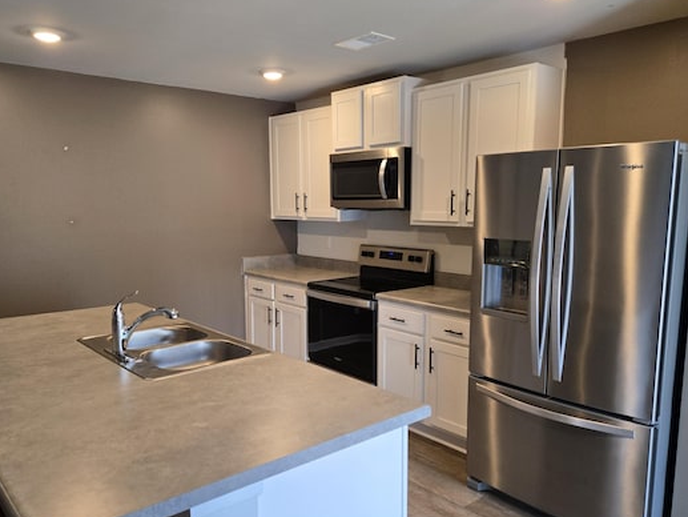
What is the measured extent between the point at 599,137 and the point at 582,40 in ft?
1.83

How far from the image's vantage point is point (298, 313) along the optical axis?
14.2ft

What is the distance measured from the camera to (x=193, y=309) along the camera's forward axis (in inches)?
180

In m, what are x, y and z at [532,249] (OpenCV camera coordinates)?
(0.84, -0.04, 2.49)

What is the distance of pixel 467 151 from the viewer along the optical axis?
3400 mm

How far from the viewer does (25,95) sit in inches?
145

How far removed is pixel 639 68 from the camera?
294cm

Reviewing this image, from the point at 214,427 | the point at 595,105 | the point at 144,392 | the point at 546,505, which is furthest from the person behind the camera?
the point at 595,105

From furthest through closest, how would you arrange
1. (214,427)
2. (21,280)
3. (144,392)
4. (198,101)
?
(198,101) → (21,280) → (144,392) → (214,427)

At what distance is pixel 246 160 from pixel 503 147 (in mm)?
2428

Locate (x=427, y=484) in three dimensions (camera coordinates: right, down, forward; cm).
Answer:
(46, 123, 296)

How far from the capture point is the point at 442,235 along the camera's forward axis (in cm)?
394

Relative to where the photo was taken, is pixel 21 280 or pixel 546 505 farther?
pixel 21 280

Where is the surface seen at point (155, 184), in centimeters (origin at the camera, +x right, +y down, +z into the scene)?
(-149, -58, 432)

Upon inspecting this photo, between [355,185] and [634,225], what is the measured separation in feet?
7.14

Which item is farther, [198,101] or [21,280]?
[198,101]

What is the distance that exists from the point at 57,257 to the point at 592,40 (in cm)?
368

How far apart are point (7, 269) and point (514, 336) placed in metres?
3.27

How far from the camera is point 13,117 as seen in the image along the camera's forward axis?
3.65m

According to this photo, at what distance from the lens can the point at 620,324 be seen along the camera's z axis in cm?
227

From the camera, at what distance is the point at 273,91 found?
4.59 meters

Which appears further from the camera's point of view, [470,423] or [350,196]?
[350,196]

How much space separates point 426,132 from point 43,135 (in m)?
2.62
